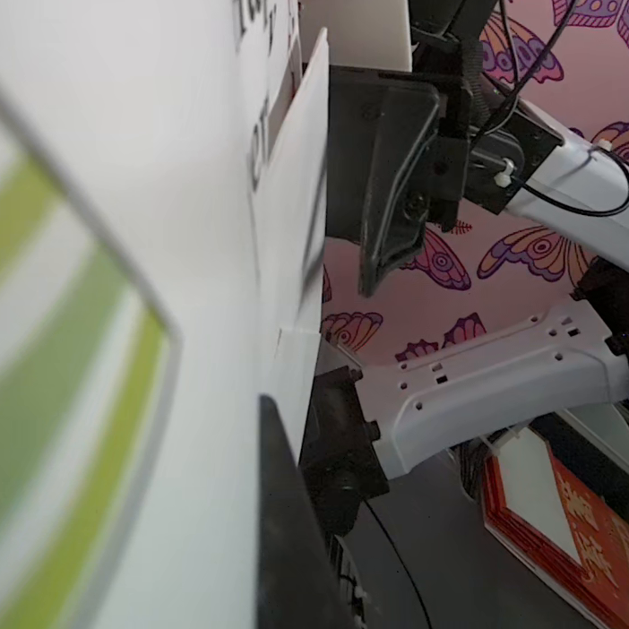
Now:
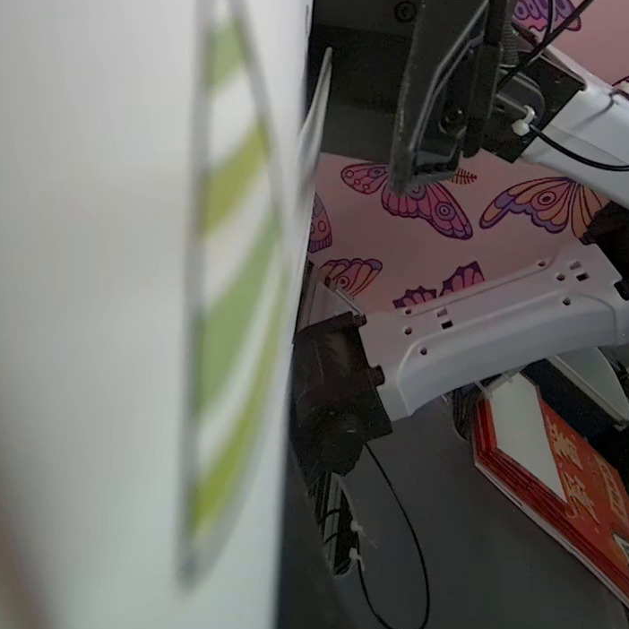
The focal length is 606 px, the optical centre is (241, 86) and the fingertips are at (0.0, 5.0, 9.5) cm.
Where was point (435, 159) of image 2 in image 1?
[400, 243]
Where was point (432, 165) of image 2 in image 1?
[399, 250]
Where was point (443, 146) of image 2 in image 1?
[407, 231]
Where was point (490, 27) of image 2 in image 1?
[446, 122]
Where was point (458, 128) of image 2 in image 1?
[420, 213]
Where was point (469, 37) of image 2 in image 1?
[426, 136]
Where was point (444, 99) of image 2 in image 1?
[407, 190]
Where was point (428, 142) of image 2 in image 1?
[394, 228]
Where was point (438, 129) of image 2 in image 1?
[403, 216]
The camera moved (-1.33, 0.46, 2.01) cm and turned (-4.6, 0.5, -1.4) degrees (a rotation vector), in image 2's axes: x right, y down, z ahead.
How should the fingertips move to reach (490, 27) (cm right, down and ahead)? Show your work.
Same point in image 1: (446, 122)
Lens distortion: small
With the camera's turn undone = (446, 122) rotated by (4.6, -0.5, 1.4) degrees = (439, 78)
Parallax in x = 439 - 490 = -51 px
Pixels from centre = 439 - 241 = 198 px
Depth = (focal length * move right - pixels from centre * move ahead) / parallax = (606 * (-1.33) - 198 * 2.01) / (-51) = (-805.98 - 397.98) / (-51) = -1203.96 / (-51) = 23.6 cm
Right of the camera = (x - centre x) * depth / focal length = (490 - 241) * 23.6 / 606 = 9.7 cm
Down from the camera = (y - centre y) * depth / focal length = (27 - 86) * 23.6 / 606 = -2.3 cm
From the fingertips = (right, down, depth) - fingertips = (9.7, -2.3, 23.6) - (0.0, 5.0, 9.5) = (9.7, -7.3, 14.1) cm
Would the fingertips close on that exact spot? no
